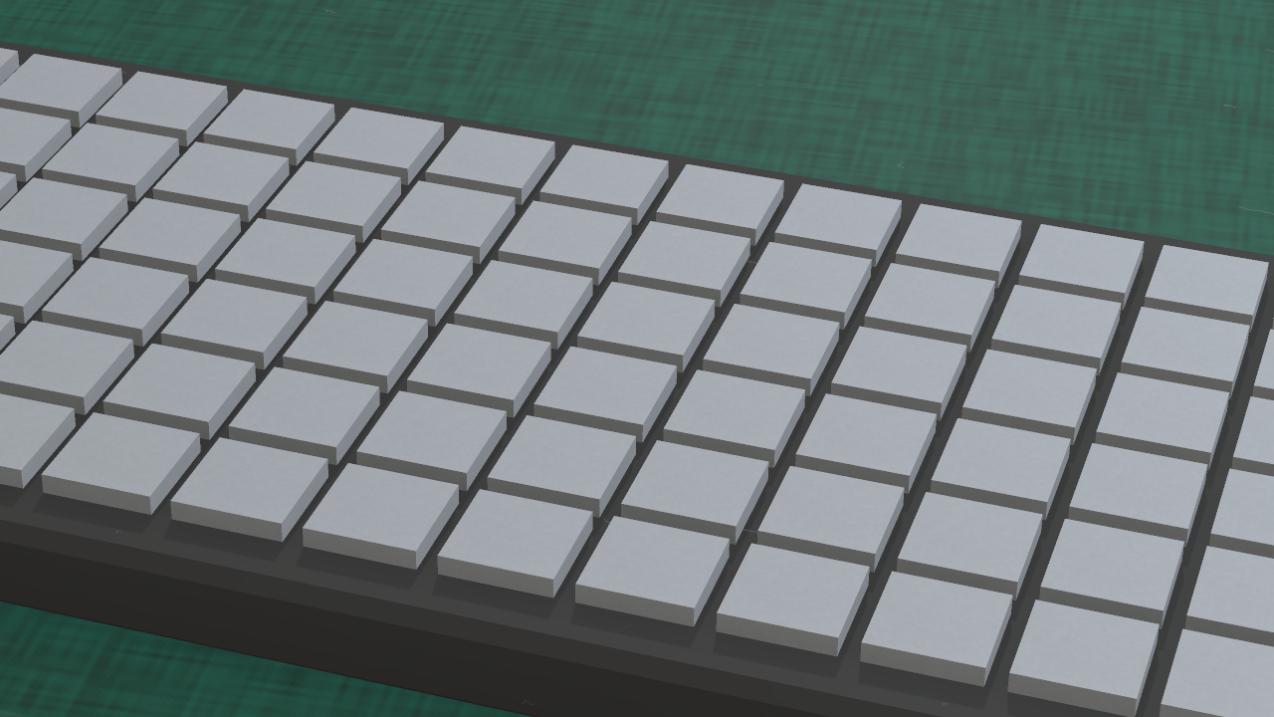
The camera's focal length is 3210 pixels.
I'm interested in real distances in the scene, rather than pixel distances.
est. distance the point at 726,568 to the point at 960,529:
32 millimeters.
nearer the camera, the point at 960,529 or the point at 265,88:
The point at 960,529.
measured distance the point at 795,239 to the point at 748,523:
72 millimeters.
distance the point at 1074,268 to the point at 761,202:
50 millimeters.
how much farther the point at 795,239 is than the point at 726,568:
68 millimeters.
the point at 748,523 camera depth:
431 millimeters.
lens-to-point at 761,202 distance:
498 millimeters.
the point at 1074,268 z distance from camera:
483 millimeters.
